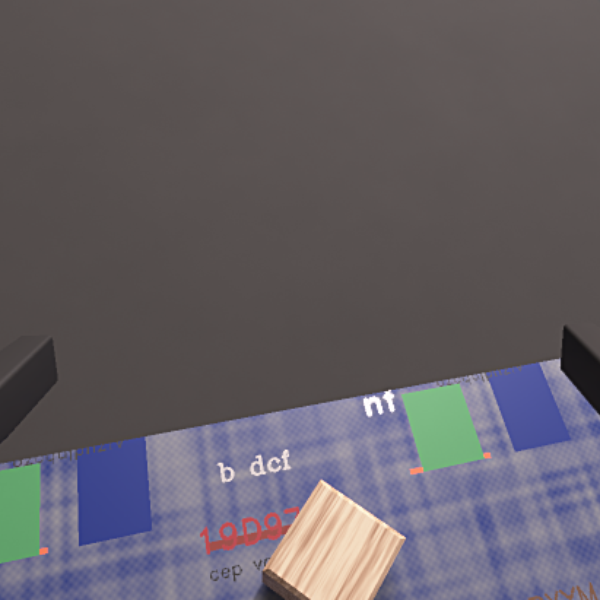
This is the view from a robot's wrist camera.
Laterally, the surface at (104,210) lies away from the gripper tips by nine centimetres left.
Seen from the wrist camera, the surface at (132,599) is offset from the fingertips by six centimetres left.
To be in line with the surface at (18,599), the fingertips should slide nine centimetres left.
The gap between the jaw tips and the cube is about ten centimetres.
